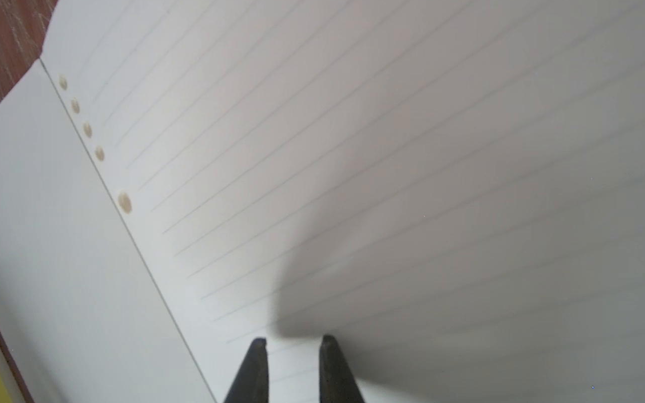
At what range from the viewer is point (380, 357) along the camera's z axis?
10.0 cm

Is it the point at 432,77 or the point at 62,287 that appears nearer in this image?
the point at 432,77

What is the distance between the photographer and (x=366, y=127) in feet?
0.276

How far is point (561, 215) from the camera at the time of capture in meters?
0.075

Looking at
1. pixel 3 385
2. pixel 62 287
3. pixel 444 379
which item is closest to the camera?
pixel 444 379

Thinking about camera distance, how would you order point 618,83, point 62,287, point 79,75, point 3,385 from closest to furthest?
point 618,83, point 79,75, point 62,287, point 3,385

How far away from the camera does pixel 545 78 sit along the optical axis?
0.069m

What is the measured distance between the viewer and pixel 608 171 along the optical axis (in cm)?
7.0

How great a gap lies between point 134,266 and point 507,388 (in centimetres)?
12.6

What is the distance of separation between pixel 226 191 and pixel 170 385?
0.275 ft

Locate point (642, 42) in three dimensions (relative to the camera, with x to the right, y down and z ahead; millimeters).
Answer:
(58, -27, 62)

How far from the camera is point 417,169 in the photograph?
3.26 inches

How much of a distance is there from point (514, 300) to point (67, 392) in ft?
0.675

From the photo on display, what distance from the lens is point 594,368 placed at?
81 millimetres

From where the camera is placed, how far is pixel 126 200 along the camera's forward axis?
0.122 m

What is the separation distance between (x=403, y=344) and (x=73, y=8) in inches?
5.92

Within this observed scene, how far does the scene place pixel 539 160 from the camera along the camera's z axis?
2.89 inches

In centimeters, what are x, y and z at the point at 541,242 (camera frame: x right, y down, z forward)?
(4.7, 0.8, 7.8)

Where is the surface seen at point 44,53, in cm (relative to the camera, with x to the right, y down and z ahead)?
(-11.0, -5.4, 12.2)

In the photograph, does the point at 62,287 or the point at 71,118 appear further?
the point at 62,287

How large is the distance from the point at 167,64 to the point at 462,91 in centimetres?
8.5

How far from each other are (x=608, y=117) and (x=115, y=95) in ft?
0.448
